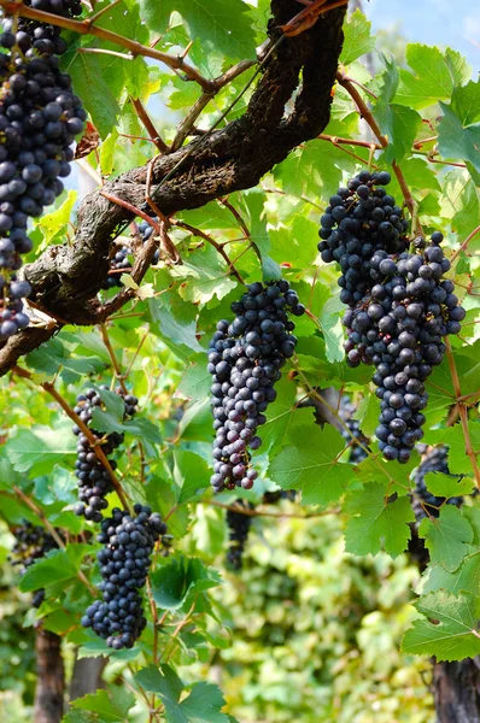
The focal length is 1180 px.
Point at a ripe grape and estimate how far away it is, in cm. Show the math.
Pixel: (249, 375)
Opposite edges: (220, 491), (268, 283)
Size in pixels = √((268 - 220)² + (491 - 283)²) = 213 px
Physical size ≈ 18.4 cm
Distance = focal length · physical size / size in pixels = 1180 · 18.4 / 213 = 101.9 cm
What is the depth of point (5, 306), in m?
0.817
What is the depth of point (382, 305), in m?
0.964
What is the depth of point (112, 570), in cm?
132.8
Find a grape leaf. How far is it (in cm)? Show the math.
Pixel: (312, 465)
Opposite edges: (302, 425), (323, 504)
Size in pixels = √((323 - 302)² + (504 - 425)²) = 82 px
Physical size ≈ 7.8 cm
Distance = focal length · physical size / size in pixels = 1180 · 7.8 / 82 = 112.2 cm
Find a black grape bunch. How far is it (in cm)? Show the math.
Pixel: (391, 304)
Opposite edges: (364, 171), (408, 458)
Size in pixels = √((408 - 364)² + (458 - 171)²) = 290 px
Physical size ≈ 23.6 cm
Distance = focal length · physical size / size in pixels = 1180 · 23.6 / 290 = 96.0 cm
